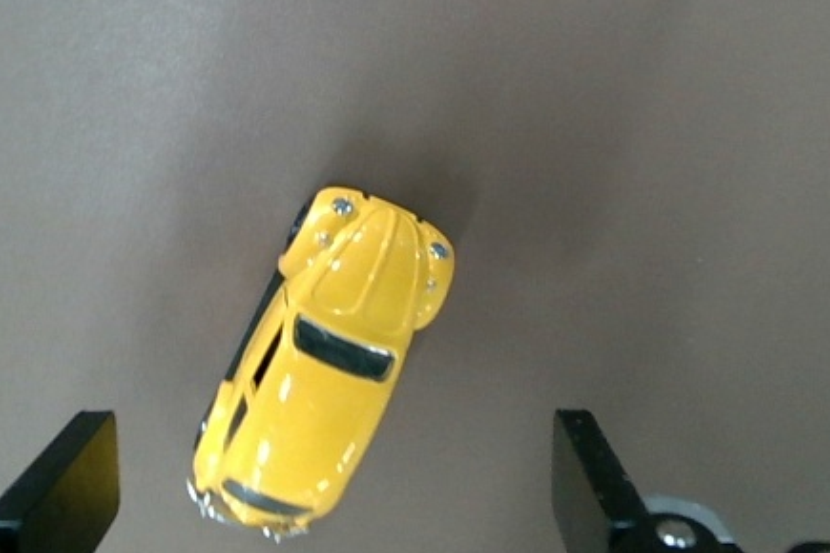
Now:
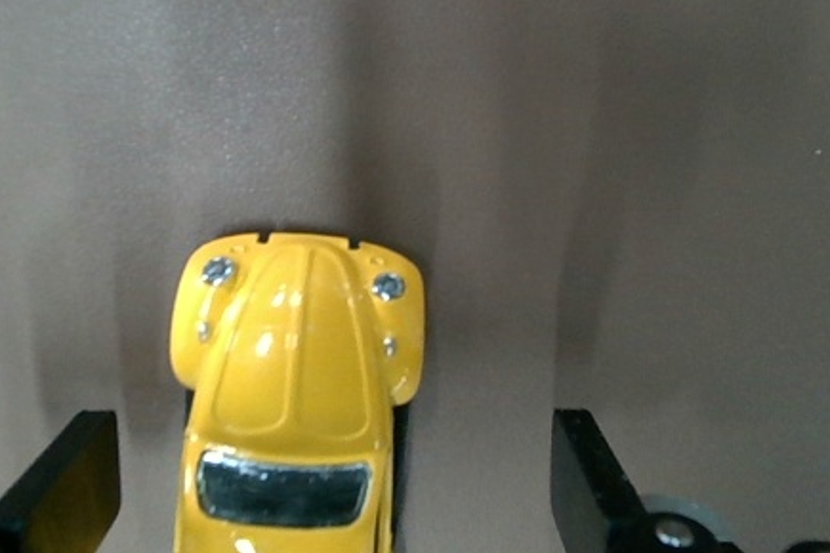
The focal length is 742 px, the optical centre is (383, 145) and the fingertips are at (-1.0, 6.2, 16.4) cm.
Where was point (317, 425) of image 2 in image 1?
[373, 320]
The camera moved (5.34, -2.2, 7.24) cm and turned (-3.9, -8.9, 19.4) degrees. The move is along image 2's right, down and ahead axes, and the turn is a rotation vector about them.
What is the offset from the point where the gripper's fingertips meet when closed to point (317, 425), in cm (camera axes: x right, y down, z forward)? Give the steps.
In image 1: (373, 320)
Lens distortion: small
Corrected for the turn = (373, 320) rotated by (3.9, 8.9, -19.4) degrees = (537, 245)
Disparity in x = 537 - 317 = 220 px
Pixels from centre = 537 - 383 = 154 px
Depth = (focal length × move right - pixels from centre × move ahead) / disparity = (742 × 5.34 - 154 × 7.24) / 220 = (3962.28 - 1114.96) / 220 = 2847.32 / 220 = 12.9 cm
Right of the camera = (x - centre x) × depth / focal length = (317 - 383) × 12.9 / 742 = -1.1 cm
Down from the camera = (y - centre y) × depth / focal length = (425 - 145) × 12.9 / 742 = 4.9 cm
From the fingertips = (right, down, depth) - fingertips = (-1.1, 4.9, 12.9) - (-1.0, 6.2, 16.4) = (-0.1, -1.3, -3.5) cm
If I closed now, would that point be between the fingertips? maybe
